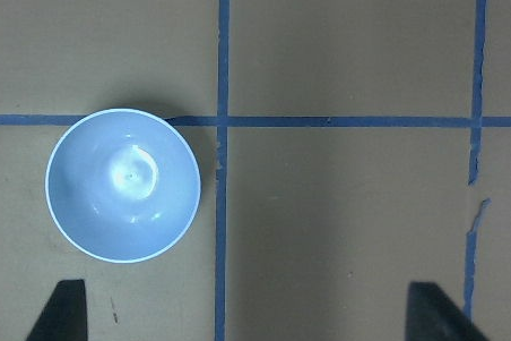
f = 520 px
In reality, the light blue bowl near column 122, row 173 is 13.7cm wide.
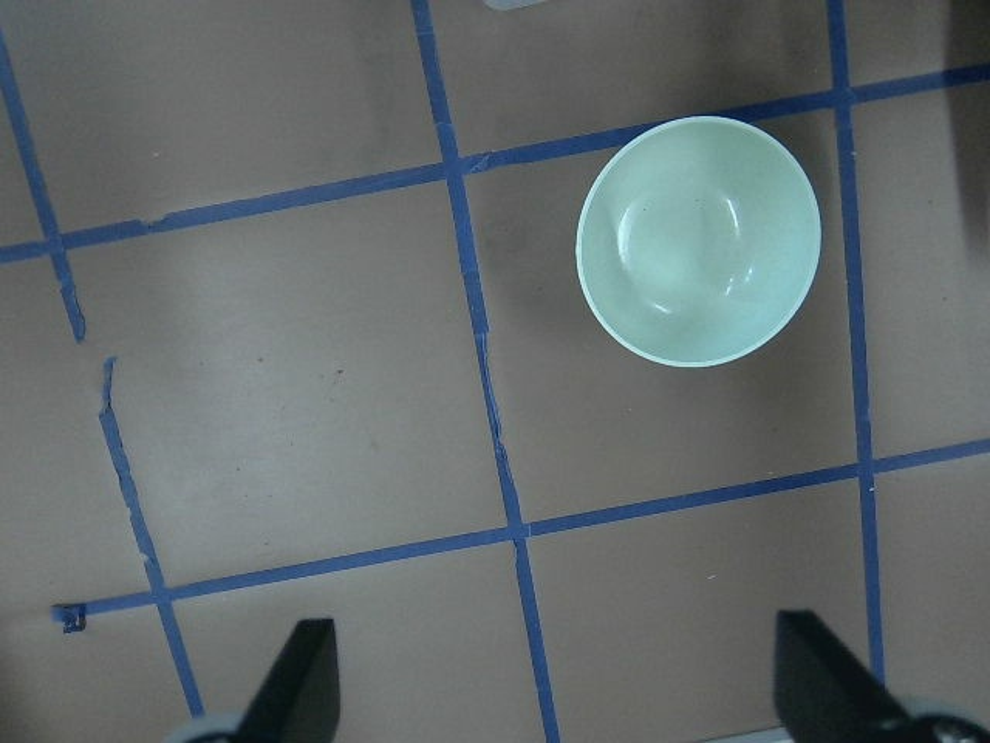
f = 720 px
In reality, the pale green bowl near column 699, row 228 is 13.3cm wide.
